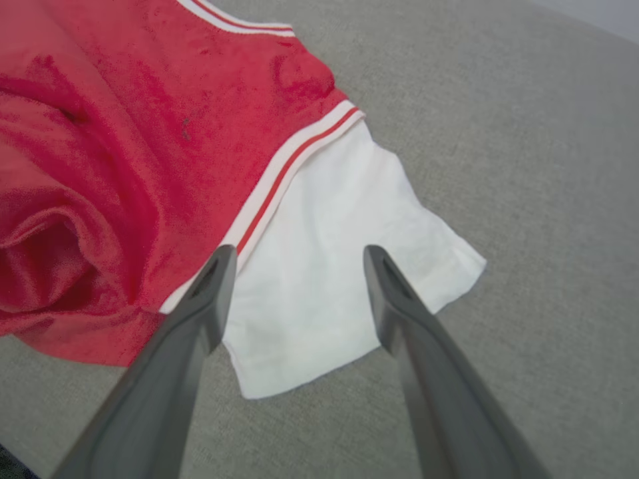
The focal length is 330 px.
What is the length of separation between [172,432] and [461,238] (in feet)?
0.524

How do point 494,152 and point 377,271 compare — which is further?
point 494,152

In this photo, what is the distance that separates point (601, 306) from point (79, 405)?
26.9cm

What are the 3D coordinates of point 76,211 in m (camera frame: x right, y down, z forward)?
(-0.097, -0.011, 0.121)

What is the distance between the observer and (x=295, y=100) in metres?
0.198

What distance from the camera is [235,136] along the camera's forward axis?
0.189 m

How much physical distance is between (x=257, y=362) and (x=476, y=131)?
0.626 ft

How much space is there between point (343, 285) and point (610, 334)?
0.461 ft

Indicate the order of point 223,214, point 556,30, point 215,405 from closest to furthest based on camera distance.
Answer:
point 215,405 < point 223,214 < point 556,30

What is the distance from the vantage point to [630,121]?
23.6cm

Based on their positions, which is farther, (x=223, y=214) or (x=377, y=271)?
(x=223, y=214)

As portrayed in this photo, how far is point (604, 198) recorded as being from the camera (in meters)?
0.203

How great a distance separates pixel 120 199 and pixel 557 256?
9.14 inches

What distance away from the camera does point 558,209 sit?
19.6 cm

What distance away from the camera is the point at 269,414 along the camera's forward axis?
0.149m

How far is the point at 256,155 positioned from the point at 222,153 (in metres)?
0.020

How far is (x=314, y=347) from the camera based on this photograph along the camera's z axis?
155 mm

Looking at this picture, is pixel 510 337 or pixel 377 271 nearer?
pixel 377 271

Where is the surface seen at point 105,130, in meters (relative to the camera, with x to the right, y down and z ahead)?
(-0.111, -0.057, 0.159)

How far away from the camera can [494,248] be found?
0.597ft

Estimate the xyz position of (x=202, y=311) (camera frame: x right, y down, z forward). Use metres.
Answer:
(-0.030, 0.018, 0.081)

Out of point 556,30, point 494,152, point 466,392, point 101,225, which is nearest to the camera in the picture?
point 466,392

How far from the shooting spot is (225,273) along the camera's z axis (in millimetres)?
95
